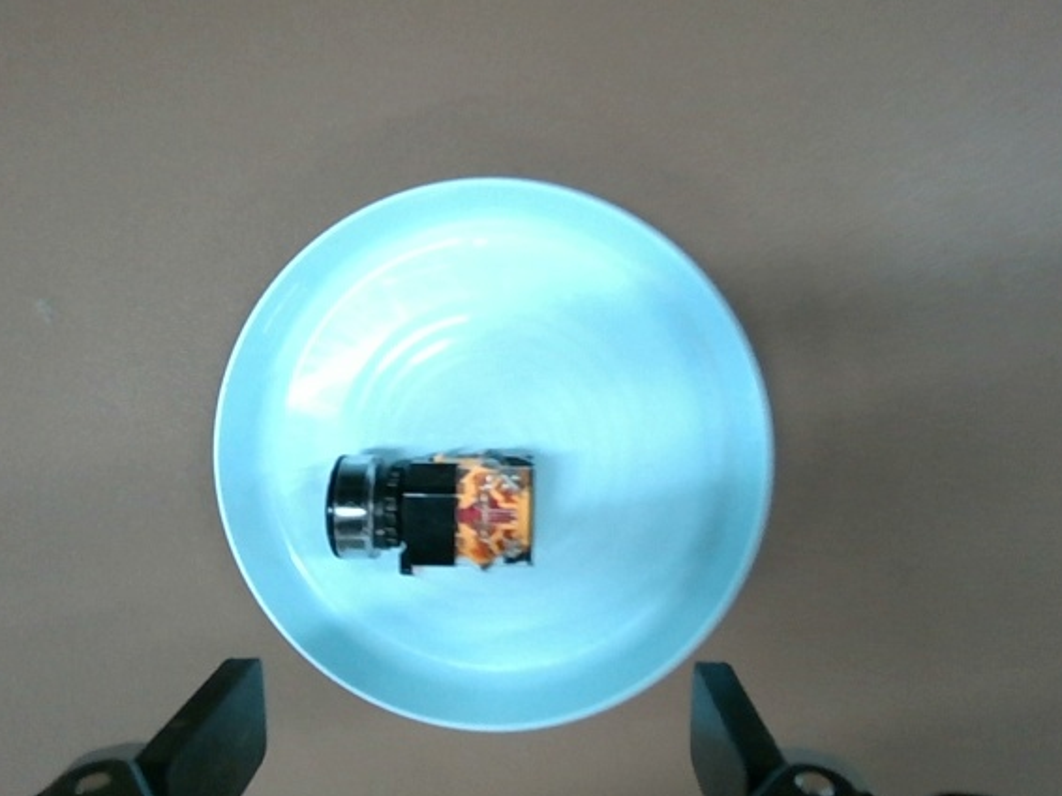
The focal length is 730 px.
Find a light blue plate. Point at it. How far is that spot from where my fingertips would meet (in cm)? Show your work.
Where the fingertips would meet: pixel (478, 701), depth: about 16.4 cm
Light blue plate: pixel (483, 314), depth: about 24.6 cm
Ahead = object depth - fingertip depth = 24.6 - 16.4 = 8.2 cm
Right of the fingertips: about -0.3 cm
Down from the fingertips: about -10.0 cm
Straight-line distance = sqrt(ahead^2 + right^2 + down^2) = sqrt(8.2^2 + (-0.3)^2 + (-10.0)^2) = 12.9 cm
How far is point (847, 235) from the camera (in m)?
0.245
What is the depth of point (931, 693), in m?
0.261
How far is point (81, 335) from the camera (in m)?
0.258
